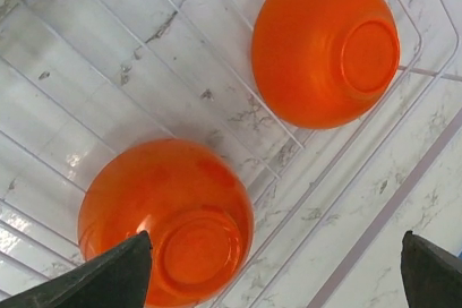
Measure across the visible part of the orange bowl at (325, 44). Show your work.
Real span ≈ 9.5 cm
Edge pixels: (251, 47), (399, 47)
Span in the image = 399 − 251 = 148 px
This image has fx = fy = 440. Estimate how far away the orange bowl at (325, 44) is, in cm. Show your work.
Depth = focal length × real span / span in the image = 440 × 9.5 / 148 = 28.2 cm
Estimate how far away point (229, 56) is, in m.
0.312
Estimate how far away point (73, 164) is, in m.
0.281
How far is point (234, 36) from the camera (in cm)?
31.0
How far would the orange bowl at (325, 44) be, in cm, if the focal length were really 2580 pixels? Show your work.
Depth = focal length × real span / span in the image = 2580 × 9.5 / 148 = 165.6 cm
